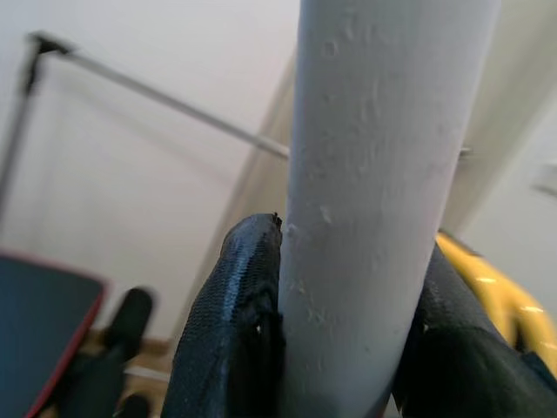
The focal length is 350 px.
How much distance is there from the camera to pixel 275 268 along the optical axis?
0.225 feet

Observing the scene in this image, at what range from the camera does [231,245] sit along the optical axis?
7.5 cm

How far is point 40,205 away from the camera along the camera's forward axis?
0.779m

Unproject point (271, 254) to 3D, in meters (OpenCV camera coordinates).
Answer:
(-0.002, 0.010, 0.071)

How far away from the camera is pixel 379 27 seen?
51 mm

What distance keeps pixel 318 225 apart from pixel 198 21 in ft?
2.712

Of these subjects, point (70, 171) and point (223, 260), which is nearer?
point (223, 260)

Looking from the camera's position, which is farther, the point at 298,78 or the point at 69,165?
the point at 69,165

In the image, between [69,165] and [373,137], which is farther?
[69,165]

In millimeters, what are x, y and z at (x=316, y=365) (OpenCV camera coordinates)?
(6, 28, 60)

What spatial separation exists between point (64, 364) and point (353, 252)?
547mm

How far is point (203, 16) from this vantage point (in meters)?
0.756

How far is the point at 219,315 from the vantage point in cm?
6.1

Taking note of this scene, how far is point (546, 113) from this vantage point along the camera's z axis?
2.892 ft

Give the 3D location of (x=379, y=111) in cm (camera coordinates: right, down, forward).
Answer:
(1.6, -1.5, 5.5)

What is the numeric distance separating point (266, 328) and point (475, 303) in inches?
1.51

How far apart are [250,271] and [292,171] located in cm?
2.1

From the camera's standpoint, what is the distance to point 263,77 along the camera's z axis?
31.86 inches

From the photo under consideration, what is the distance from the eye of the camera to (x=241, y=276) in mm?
66

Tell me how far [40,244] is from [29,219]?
6.2 cm
